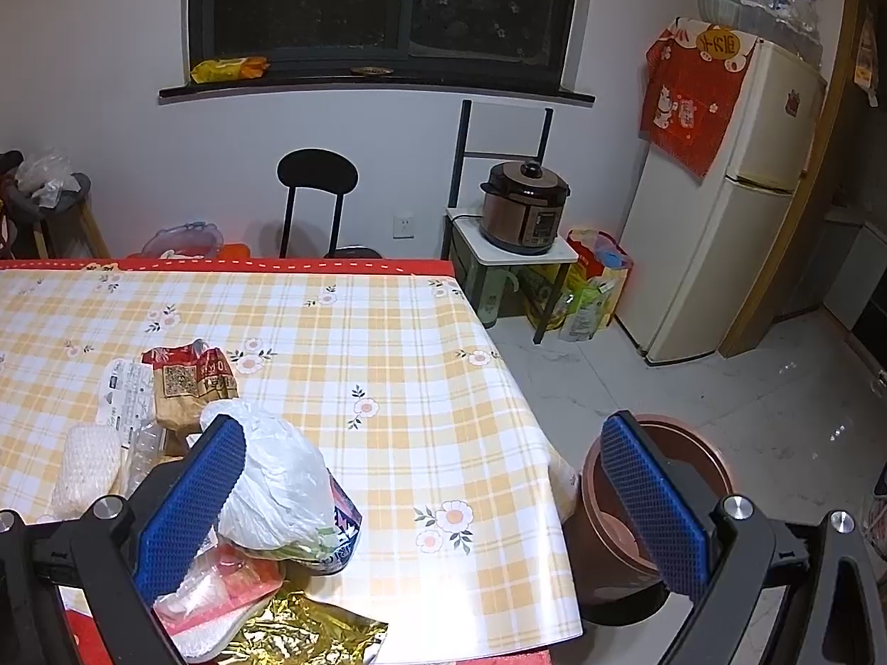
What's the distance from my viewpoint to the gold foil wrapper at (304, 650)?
27.3 centimetres
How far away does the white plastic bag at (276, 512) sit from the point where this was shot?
28.3 centimetres
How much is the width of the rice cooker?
25.6 centimetres
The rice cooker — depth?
130.2 centimetres
